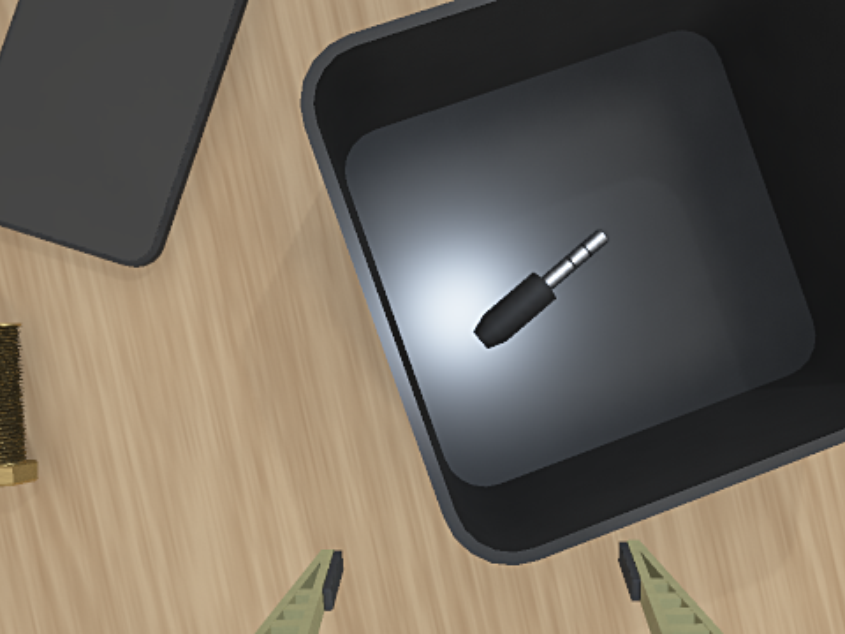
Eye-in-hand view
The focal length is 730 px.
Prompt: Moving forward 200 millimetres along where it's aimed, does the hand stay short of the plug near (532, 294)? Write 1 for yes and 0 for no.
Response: 0

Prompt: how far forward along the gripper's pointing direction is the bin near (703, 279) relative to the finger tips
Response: Still 123 millimetres.

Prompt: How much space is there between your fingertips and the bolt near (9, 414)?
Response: Around 185 millimetres to the bolt near (9, 414).

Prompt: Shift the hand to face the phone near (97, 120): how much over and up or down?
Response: Approximately 136 millimetres to the left and 100 millimetres up.

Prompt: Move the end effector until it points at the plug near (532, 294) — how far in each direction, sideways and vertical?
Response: Move the gripper 21 millimetres to the right and 39 millimetres up.

